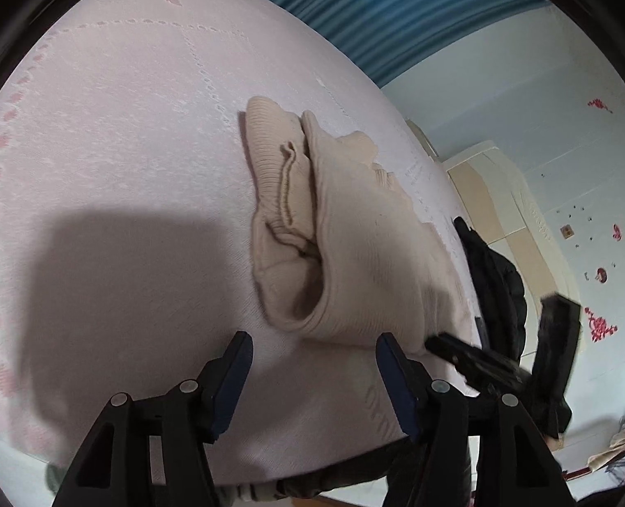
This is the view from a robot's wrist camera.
- What's the range from the camera to the point at column 140, row 232?
Options: 179 mm | 103 mm | 313 mm | 59 mm
- 103 mm
- Find the distance between the point at column 366, row 402 and the camera.
Options: 159 mm | 81 mm
- 159 mm
- how far away is the point at column 236, row 472 from the camera in this shot
Options: 81 mm | 143 mm
- 81 mm
- Estimate how far from the lens the point at column 442, row 177 is.
Options: 3463 mm | 2166 mm | 1355 mm
- 1355 mm
- Depth estimate for the point at column 392, row 284, please.
Options: 54 mm | 196 mm | 103 mm | 374 mm
- 196 mm
- Quick one: depth of the point at column 480, row 221?
Options: 1472 mm | 2505 mm
- 1472 mm
